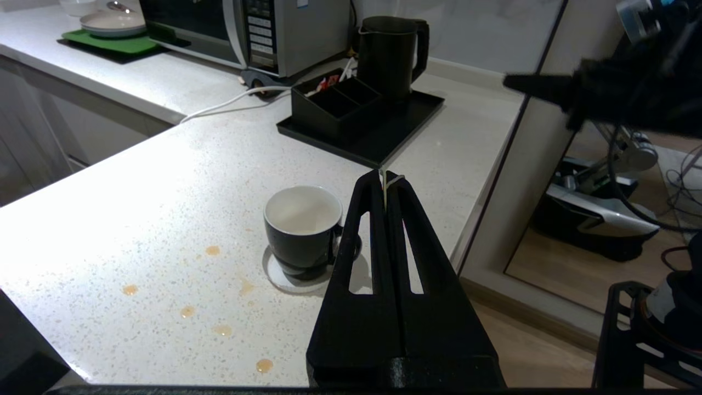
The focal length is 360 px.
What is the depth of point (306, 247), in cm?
40.4
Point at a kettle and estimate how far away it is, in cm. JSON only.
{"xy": [388, 33], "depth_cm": 70.4}
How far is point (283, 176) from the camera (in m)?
0.618
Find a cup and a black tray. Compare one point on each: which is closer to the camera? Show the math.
Cup: at (303, 209), depth ≈ 42.8 cm
Black tray: at (374, 147), depth ≈ 70.3 cm
Compare the depths: 42.8 < 70.3
Answer: cup
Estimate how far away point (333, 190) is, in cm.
59.8
